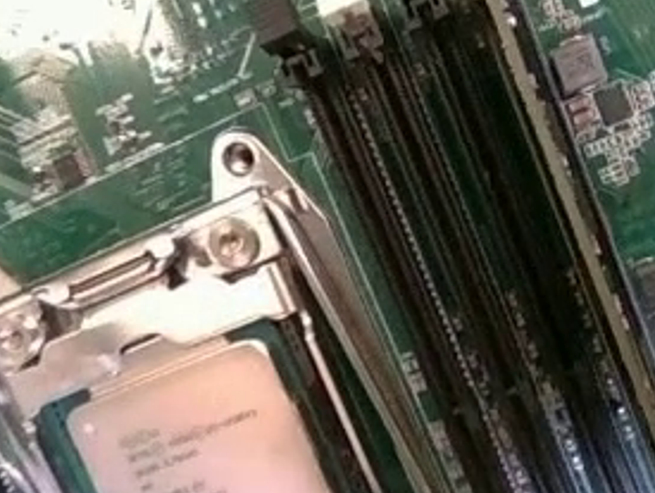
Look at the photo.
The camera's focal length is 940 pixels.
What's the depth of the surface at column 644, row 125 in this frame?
The depth is 151mm.
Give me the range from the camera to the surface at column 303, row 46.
Looks like 145mm.
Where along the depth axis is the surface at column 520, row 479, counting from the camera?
161mm, roughly.
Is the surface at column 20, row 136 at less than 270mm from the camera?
Yes
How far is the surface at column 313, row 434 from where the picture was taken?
Maybe 163mm.
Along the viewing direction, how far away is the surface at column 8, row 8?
Depth: 172mm.
